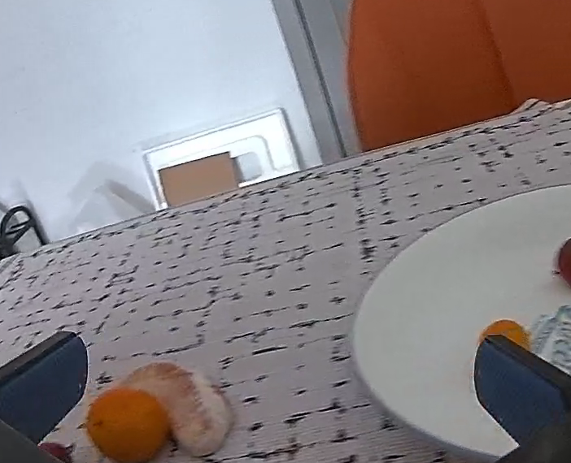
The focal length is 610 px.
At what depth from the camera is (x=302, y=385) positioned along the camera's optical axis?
1.022 ft

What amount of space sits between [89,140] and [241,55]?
0.57m

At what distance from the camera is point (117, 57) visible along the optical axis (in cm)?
176.1

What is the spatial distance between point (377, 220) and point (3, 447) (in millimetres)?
398

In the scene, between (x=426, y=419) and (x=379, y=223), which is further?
(x=379, y=223)

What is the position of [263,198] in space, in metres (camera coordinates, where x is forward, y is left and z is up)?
(0.579, 0.020, 0.031)

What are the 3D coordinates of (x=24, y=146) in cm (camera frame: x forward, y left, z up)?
(190.1, 87.6, 27.8)

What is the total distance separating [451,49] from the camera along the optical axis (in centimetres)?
79.5

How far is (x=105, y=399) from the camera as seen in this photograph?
293 millimetres

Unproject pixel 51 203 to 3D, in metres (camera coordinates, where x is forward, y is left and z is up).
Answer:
(1.979, 0.800, 0.090)

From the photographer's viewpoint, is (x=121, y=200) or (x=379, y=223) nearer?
(x=379, y=223)

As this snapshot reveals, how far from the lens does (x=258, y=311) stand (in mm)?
389

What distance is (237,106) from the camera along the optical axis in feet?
5.92

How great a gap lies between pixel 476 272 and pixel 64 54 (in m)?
1.75

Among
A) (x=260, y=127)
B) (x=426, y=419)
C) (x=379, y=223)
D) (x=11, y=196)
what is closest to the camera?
(x=426, y=419)

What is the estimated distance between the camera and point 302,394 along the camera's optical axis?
1.000ft

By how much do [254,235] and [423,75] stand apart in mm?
407

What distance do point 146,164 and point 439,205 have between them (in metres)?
1.56

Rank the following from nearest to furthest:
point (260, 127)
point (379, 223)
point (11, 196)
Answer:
point (379, 223) → point (260, 127) → point (11, 196)

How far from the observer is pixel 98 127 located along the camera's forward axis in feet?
6.10

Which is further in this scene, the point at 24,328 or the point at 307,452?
the point at 24,328

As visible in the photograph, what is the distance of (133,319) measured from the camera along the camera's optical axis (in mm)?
422

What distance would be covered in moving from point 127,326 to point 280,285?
11.3cm
